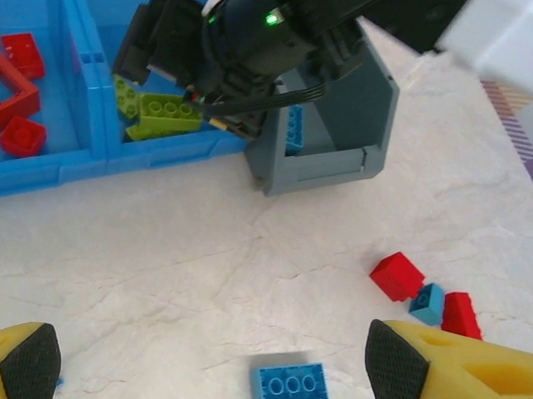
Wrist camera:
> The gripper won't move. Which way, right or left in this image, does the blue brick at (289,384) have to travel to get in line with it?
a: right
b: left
b
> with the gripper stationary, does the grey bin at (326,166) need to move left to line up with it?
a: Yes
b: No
a
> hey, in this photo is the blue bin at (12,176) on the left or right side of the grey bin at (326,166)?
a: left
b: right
a
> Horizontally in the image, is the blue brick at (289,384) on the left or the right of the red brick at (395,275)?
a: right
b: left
b
